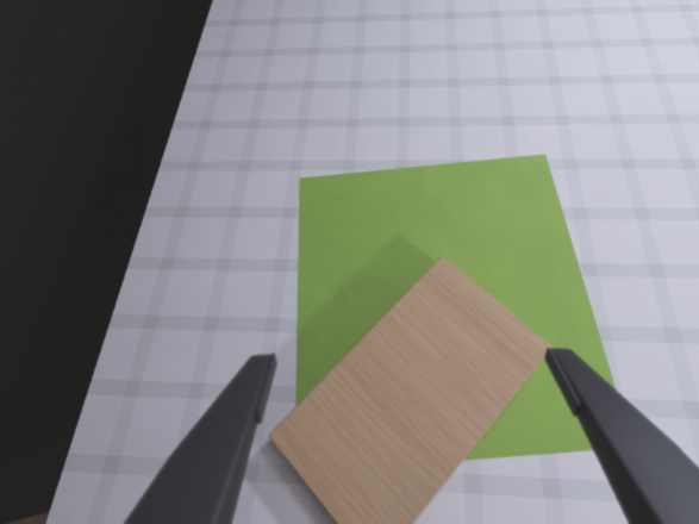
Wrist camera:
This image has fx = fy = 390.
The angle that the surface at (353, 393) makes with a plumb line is 90°.
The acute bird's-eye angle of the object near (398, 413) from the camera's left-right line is 44°.
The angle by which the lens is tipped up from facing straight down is 22°.
